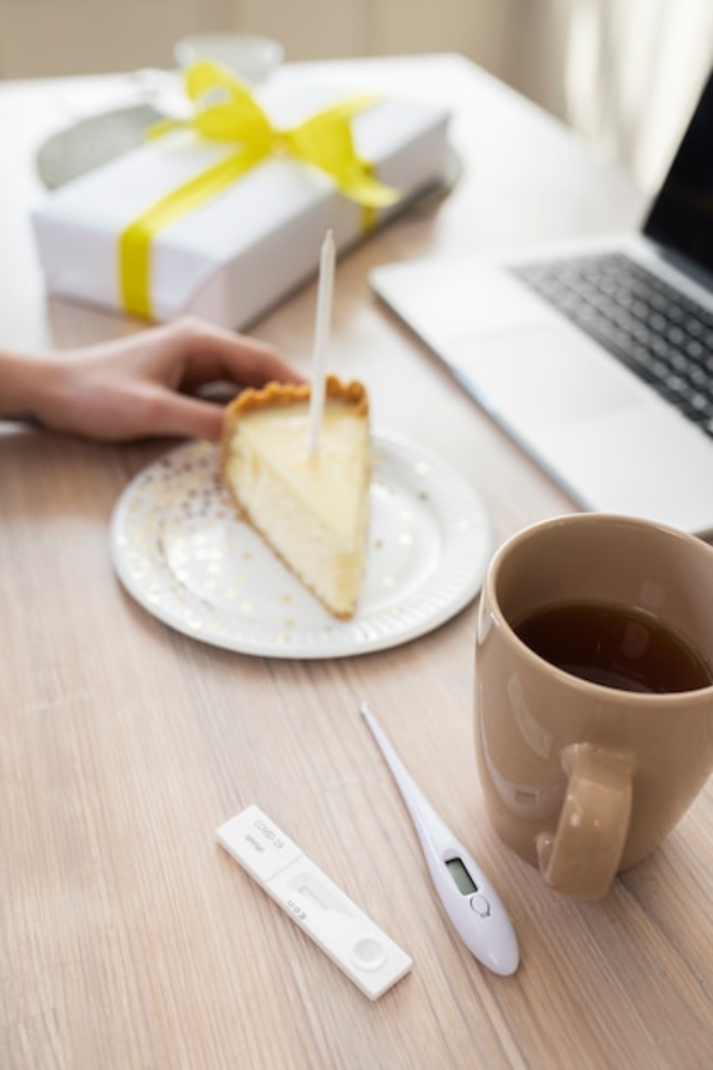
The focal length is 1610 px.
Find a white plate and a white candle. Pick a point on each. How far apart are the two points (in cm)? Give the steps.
White plate: at (262, 593), depth ≈ 69.4 cm
White candle: at (322, 339), depth ≈ 69.0 cm
Difference across the image ≈ 11.2 cm
Depth difference = 69.4 - 69.0 = 0.4 cm
Total distance = √(difference across the image² + depth difference²) = √(11.2² + 0.4²) = 11.2 cm
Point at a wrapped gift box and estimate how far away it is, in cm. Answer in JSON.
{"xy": [238, 217], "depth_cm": 88.0}
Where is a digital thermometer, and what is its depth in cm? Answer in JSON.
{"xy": [455, 870], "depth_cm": 58.6}
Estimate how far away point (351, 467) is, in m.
0.719
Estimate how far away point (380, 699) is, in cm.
65.0
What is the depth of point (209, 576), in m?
0.700
